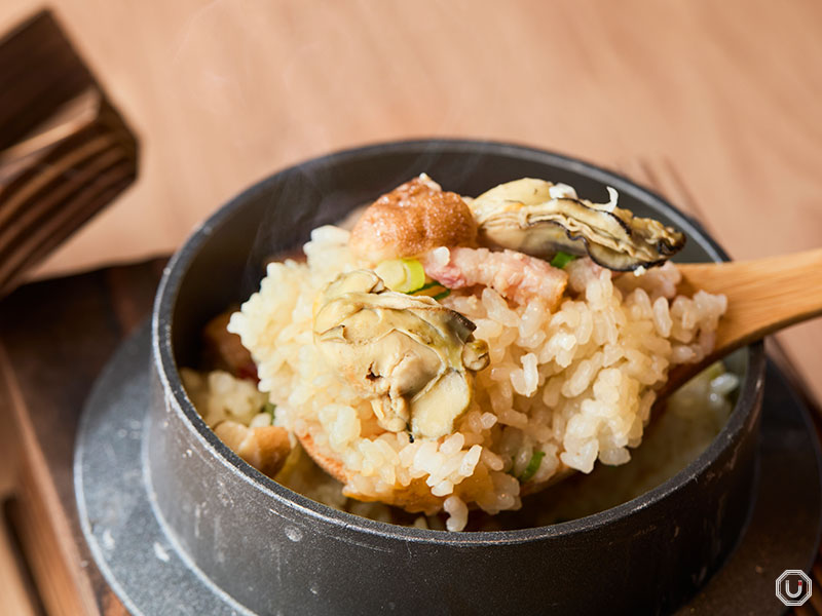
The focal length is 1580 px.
* **the pot rim size along longest axis (centimeters):** 13
* **the chopped green onion seen at (402, 274) length (centimeters):** 1
* **max dimension of the oyster seen at (569, 225) (centimeters):** 5
